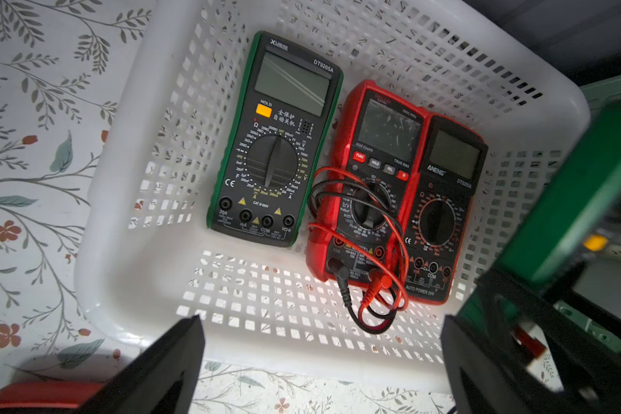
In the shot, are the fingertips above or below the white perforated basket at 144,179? below
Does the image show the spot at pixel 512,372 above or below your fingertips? below
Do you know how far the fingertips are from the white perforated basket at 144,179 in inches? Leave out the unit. 4.8
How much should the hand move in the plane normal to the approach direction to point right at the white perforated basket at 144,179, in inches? left by 3.9 and up by 1.0
